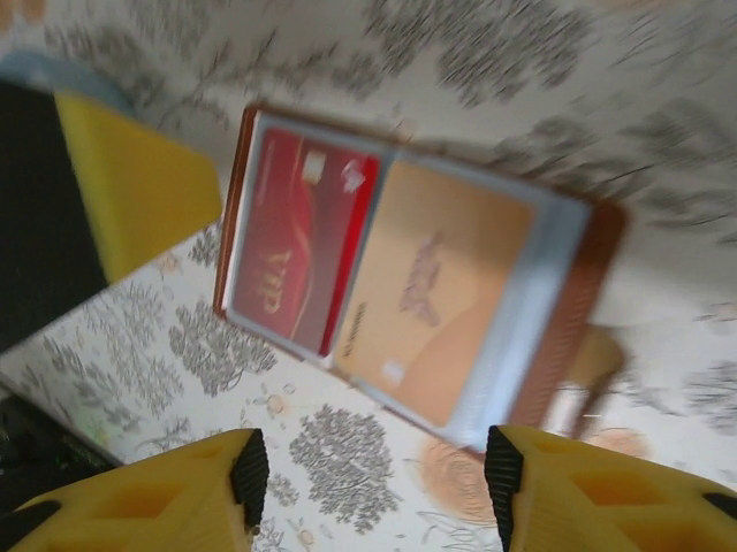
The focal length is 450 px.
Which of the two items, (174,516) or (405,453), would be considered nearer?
(174,516)

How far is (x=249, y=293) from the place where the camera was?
0.20 meters

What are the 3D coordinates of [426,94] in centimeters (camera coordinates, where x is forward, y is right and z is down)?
(16.4, 2.0, -6.6)

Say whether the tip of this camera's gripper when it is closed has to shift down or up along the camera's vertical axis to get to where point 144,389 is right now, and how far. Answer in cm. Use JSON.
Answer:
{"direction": "down", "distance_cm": 3.4}

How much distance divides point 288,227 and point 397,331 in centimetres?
6.3

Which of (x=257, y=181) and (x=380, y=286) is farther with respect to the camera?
(x=257, y=181)

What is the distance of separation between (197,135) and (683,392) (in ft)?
0.75

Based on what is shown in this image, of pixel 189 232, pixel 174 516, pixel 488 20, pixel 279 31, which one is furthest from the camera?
pixel 279 31

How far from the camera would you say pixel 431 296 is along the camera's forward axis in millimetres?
162

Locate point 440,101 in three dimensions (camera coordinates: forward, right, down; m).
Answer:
(0.162, 0.025, -0.063)

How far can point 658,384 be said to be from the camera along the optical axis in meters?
0.14

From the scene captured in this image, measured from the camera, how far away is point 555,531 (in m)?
0.06

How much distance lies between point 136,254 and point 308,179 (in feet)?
0.33

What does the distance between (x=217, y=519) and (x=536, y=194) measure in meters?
0.12

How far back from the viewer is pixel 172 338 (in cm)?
25.4

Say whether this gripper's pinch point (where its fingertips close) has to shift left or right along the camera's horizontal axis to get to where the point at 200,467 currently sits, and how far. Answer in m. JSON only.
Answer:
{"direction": "left", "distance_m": 0.029}

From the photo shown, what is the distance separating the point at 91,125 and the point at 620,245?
143mm

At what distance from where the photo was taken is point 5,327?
0.241 ft

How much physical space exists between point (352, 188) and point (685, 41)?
0.11 m

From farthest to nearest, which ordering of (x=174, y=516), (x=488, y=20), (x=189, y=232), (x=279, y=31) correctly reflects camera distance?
(x=279, y=31), (x=488, y=20), (x=189, y=232), (x=174, y=516)

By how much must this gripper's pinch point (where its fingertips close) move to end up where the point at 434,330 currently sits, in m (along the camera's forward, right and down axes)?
(0.070, 0.022, -0.016)

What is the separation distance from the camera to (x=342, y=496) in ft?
0.70

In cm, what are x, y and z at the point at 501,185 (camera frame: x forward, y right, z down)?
(14.6, 4.2, -2.9)

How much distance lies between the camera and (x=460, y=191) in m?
0.15

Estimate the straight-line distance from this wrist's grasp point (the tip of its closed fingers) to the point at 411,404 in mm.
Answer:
81

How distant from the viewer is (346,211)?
174 millimetres

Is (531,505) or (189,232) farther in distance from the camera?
(189,232)
